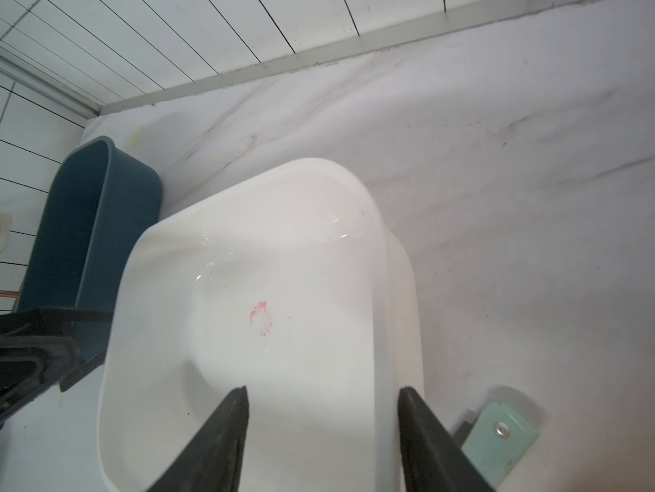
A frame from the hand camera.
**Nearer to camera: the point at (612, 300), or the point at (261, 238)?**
point at (612, 300)

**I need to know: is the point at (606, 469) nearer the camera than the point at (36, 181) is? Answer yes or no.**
Yes

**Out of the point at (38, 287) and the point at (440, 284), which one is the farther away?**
point at (38, 287)

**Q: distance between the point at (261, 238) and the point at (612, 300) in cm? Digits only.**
21.0

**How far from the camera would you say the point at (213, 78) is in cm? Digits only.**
36.8

